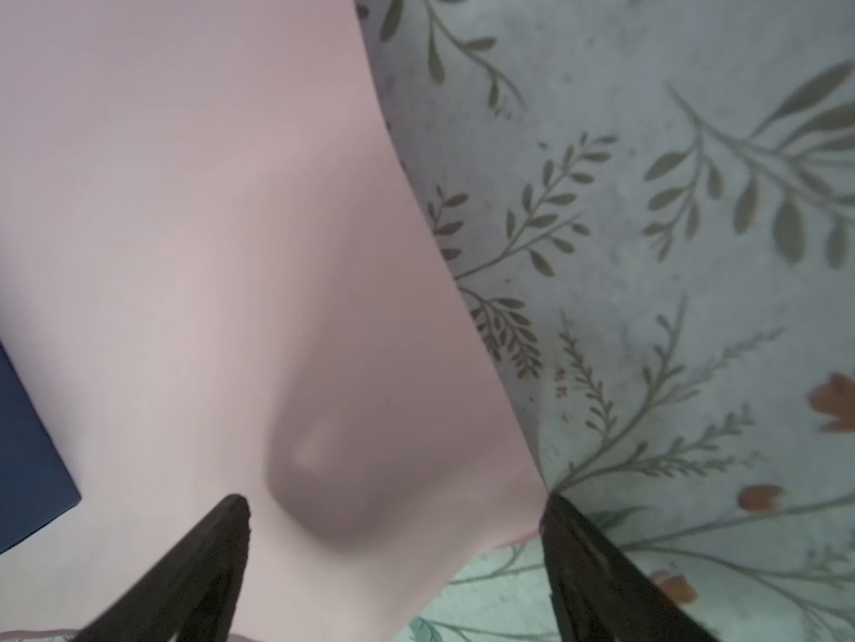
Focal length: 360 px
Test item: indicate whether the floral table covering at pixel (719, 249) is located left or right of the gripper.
Right
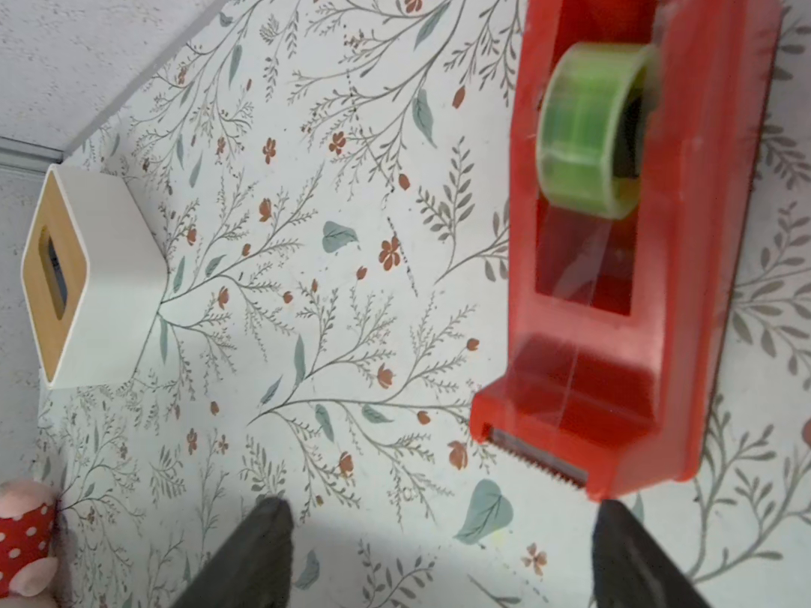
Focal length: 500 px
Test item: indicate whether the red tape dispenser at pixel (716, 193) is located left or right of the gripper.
Right
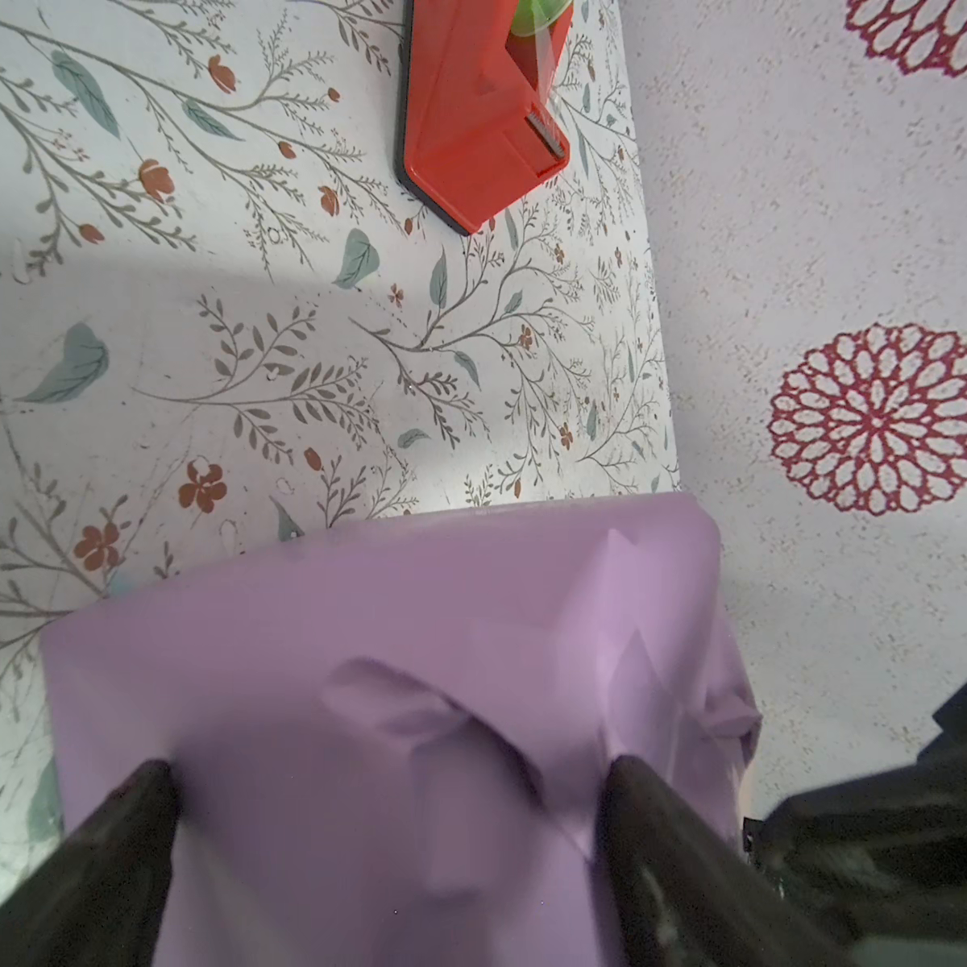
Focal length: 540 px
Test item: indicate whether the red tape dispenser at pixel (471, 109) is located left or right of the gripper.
Right
